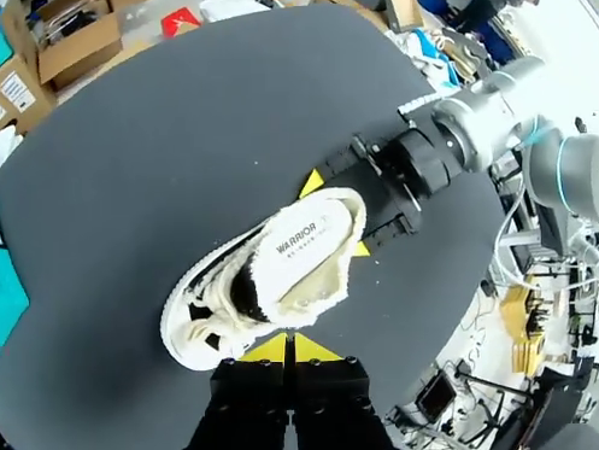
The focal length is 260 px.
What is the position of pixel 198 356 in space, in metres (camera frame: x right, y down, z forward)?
(-0.096, 0.123, 0.204)

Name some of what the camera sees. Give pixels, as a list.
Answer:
- shoe (271,274)

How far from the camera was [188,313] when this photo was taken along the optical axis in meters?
0.209

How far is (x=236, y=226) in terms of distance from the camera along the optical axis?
28.2 centimetres

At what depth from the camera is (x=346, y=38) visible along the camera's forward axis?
16.12 inches

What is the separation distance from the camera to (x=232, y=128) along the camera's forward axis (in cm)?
30.0

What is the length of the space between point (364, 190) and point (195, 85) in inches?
10.98

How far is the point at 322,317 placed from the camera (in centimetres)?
29.4

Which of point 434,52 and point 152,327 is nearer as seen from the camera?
point 152,327

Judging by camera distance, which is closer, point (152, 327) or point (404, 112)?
point (152, 327)

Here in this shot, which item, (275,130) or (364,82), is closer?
(275,130)

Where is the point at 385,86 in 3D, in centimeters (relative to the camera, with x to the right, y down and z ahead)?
(16.0, -26.1, 40.7)

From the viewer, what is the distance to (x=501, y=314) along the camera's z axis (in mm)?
1552

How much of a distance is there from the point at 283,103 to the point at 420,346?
0.418m

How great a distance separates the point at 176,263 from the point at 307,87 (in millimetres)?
306

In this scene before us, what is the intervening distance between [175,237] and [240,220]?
0.077 m

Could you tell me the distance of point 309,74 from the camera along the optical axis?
1.168 feet

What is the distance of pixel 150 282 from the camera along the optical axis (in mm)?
240
